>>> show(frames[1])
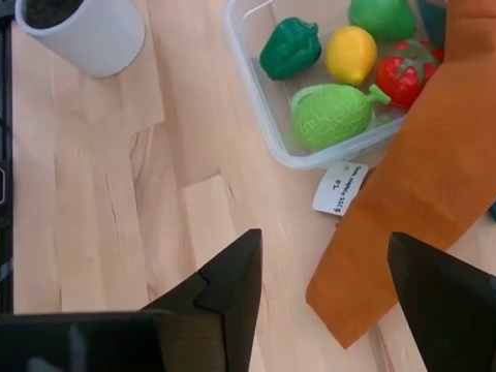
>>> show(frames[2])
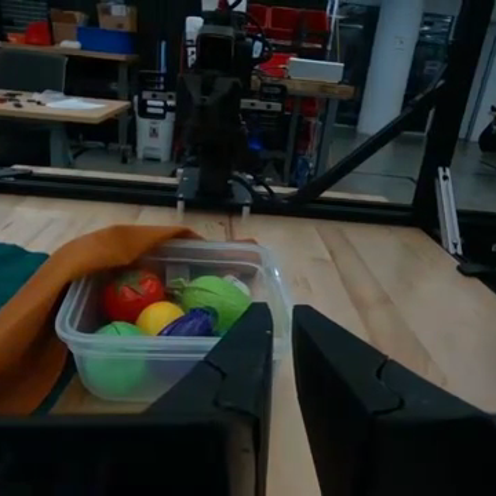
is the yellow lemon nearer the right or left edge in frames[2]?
Left.
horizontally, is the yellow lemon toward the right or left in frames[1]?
Right.
